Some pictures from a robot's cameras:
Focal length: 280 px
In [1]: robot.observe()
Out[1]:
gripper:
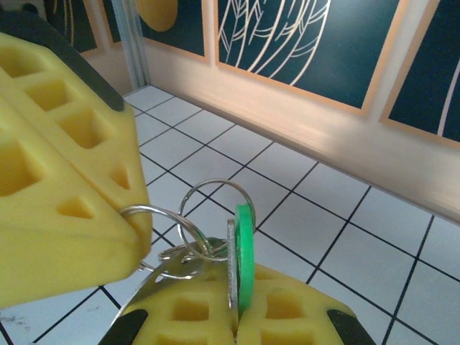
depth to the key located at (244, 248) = 6.0 cm.
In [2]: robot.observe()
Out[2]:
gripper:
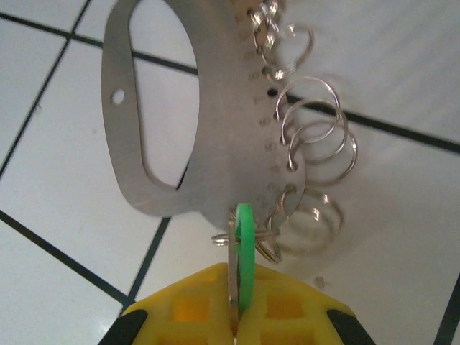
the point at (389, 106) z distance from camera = 10.1 cm.
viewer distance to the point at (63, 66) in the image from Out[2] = 15.1 cm.
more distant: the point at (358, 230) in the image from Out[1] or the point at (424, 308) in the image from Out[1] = The point at (358, 230) in the image from Out[1].
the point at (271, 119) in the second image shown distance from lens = 11.2 cm.
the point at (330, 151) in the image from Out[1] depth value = 53.9 cm.
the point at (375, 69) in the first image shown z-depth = 41.6 cm.
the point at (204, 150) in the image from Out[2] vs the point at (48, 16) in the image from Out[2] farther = The point at (48, 16) in the image from Out[2].
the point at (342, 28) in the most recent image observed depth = 11.1 cm.
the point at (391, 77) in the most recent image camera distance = 10.2 cm.
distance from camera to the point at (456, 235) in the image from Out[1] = 41.6 cm.
